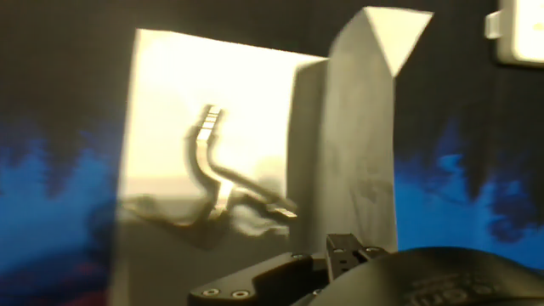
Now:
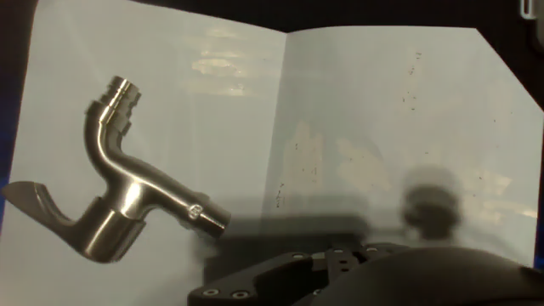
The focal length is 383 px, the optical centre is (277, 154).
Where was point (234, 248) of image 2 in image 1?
[298, 229]
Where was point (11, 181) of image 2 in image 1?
[129, 193]
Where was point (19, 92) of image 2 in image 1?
[126, 121]
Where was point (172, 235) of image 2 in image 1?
[253, 223]
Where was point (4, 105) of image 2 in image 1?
[116, 133]
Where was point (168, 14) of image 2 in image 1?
[238, 49]
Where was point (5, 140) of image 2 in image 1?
[119, 161]
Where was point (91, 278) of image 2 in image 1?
[196, 263]
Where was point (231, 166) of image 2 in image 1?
[292, 167]
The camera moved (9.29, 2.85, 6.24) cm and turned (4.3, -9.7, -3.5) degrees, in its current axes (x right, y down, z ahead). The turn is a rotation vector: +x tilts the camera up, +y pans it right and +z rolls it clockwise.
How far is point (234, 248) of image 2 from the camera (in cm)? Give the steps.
Same point in image 1: (298, 229)
Lens distortion: small
With the camera's turn undone = (298, 229) rotated by (-4.3, 9.7, 3.5) degrees = (359, 265)
Shift in x = 359 − 234 = 125 px
Pixels from centre = 359 − 277 = 82 px
Depth = (focal length × move right − pixels from centre × move ahead) / shift = (383 × 9.29 − 82 × 6.24) / 125 = (3558.07 − 511.68) / 125 = 3046.39 / 125 = 24.4 cm
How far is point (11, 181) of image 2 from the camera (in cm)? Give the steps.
Same point in image 1: (129, 193)
Lens distortion: small
With the camera's turn undone = (129, 193) rotated by (-4.3, 9.7, 3.5) degrees = (196, 213)
Shift in x = 196 − 11 = 185 px
Pixels from centre = 196 − 277 = -81 px
Depth = (focal length × move right − pixels from centre × move ahead) / shift = (383 × 9.29 − (-81) × 6.24) / 185 = (3558.07 − (-505.44)) / 185 = 4063.51 / 185 = 22.0 cm
